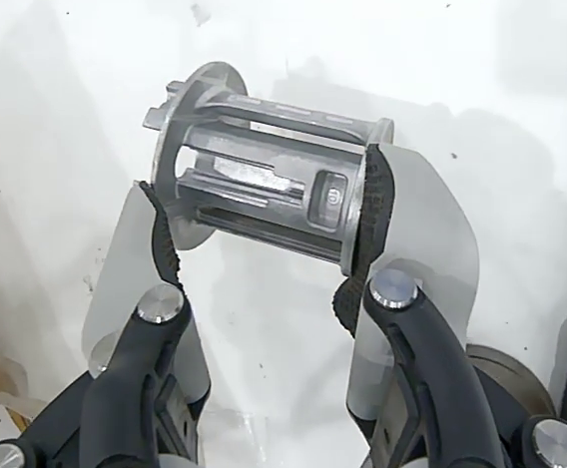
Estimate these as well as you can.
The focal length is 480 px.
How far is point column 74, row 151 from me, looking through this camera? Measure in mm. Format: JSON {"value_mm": 247}
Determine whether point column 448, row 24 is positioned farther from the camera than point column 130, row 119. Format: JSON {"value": false}
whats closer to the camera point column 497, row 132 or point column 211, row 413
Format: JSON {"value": "point column 497, row 132"}
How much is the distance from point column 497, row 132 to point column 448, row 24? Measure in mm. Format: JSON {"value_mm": 40}
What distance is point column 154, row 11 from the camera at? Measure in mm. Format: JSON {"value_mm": 207}
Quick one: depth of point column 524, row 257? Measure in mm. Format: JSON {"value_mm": 150}
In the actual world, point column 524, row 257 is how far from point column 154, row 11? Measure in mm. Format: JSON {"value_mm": 181}
